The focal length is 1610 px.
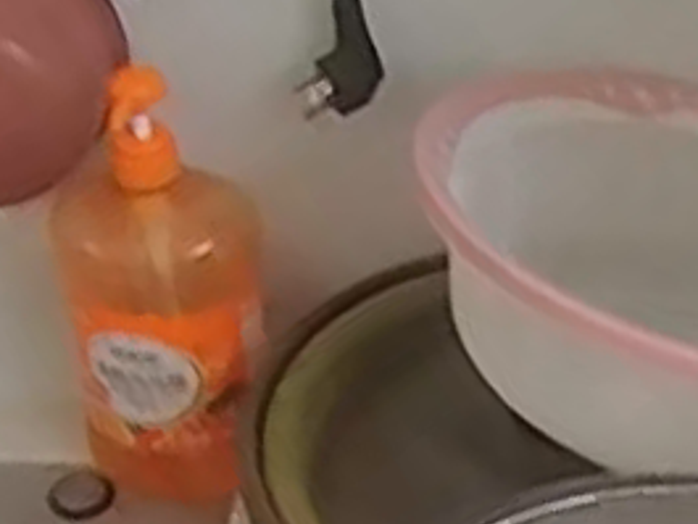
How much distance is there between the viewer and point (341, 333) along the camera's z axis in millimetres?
892

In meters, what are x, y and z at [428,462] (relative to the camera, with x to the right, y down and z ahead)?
(0.044, 0.113, 0.916)

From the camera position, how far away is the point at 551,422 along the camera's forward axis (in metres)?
0.773

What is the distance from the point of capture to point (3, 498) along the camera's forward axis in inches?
37.86

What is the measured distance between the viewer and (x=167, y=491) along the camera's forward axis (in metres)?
0.964

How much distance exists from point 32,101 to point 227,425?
218 millimetres

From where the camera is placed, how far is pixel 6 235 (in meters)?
0.929

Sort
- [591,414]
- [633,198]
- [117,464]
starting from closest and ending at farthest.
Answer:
[591,414]
[633,198]
[117,464]

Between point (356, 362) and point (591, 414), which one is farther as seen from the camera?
point (356, 362)

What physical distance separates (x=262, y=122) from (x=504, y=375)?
22.9 centimetres

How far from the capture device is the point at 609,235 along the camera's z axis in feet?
2.816

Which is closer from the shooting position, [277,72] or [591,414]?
[591,414]

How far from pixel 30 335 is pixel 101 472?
0.312ft

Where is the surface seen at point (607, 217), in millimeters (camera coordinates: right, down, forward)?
(134, -23, 856)

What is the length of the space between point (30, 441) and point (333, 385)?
9.67 inches

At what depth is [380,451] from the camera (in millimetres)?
905

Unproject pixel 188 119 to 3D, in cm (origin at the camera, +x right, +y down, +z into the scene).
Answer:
(-9.1, -8.0, 90.4)

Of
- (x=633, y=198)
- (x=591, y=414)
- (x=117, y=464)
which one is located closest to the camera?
(x=591, y=414)

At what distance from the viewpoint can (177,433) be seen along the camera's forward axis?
0.937 metres

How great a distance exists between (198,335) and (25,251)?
0.418 ft

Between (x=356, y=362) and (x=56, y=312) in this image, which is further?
(x=56, y=312)

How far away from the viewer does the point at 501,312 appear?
30.08 inches

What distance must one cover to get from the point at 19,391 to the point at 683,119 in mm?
439
